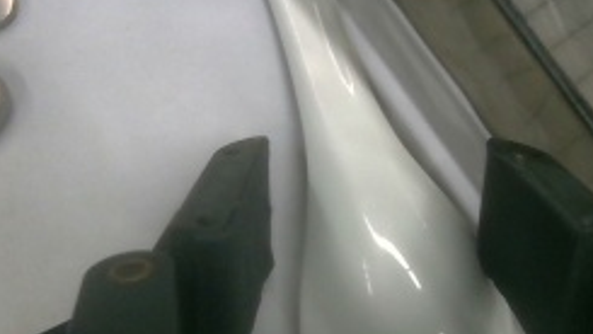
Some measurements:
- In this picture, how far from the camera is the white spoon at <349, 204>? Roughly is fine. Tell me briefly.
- The camera is separated from the white spoon at <349, 204> by 9 centimetres.
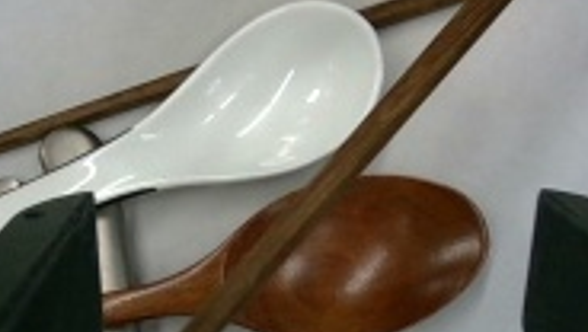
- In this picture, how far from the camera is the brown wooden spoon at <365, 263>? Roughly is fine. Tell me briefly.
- The camera is separated from the brown wooden spoon at <365, 263> by 17 centimetres.
